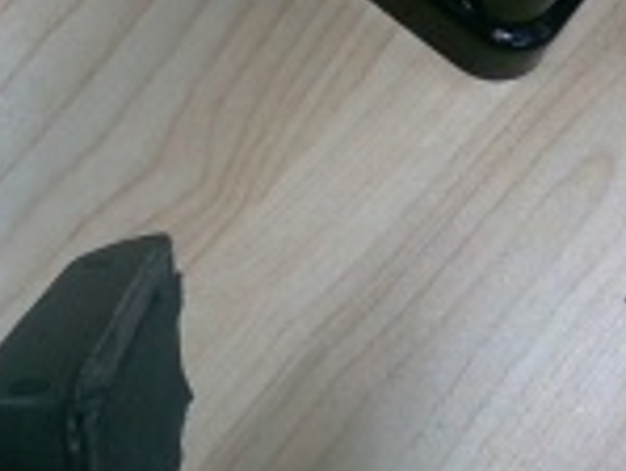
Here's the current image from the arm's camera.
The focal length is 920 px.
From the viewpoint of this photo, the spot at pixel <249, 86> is 0.18 m away.
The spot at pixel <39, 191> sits 0.17 m from the camera.
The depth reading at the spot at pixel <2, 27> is 0.18 m.
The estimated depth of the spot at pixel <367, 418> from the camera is 0.16 m.
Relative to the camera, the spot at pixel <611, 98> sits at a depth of 0.19 m.
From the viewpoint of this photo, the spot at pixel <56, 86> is 0.17 m away.
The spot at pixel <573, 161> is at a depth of 0.18 m.
